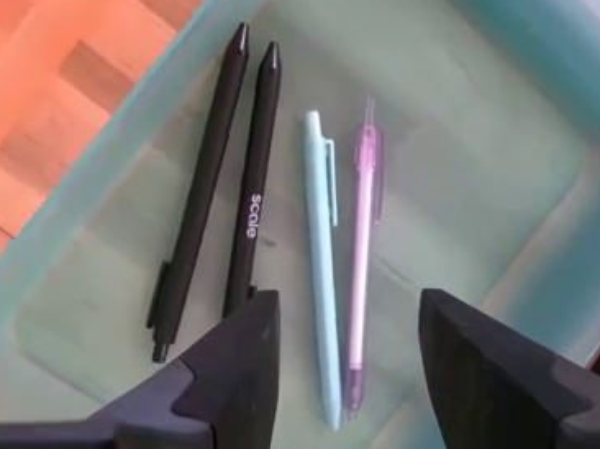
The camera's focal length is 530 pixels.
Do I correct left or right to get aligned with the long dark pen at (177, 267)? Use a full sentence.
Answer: Relative to the gripper, the long dark pen at (177, 267) is on the left.
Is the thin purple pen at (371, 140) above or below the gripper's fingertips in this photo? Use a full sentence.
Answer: The thin purple pen at (371, 140) appears above the gripper's fingertips in the photo.
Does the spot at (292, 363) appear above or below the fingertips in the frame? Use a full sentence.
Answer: In the frame, the spot at (292, 363) is below the fingertips.
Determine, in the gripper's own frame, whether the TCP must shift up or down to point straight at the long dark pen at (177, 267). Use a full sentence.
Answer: In the end effector's frame, pointing straight at the long dark pen at (177, 267) requires the gripper to move down.
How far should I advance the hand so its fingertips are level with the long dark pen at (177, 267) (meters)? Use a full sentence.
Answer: Measured along the approach axis, the fingertips are short of the long dark pen at (177, 267) by 0.108 meters.
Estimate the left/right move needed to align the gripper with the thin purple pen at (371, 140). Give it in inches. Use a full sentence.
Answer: To line the gripper up with the thin purple pen at (371, 140), it needs to move 0.7 inches right.
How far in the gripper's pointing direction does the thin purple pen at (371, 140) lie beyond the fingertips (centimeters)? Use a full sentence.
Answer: Along where the gripper points, the separation between its tips and the thin purple pen at (371, 140) is 13.6 centimeters.
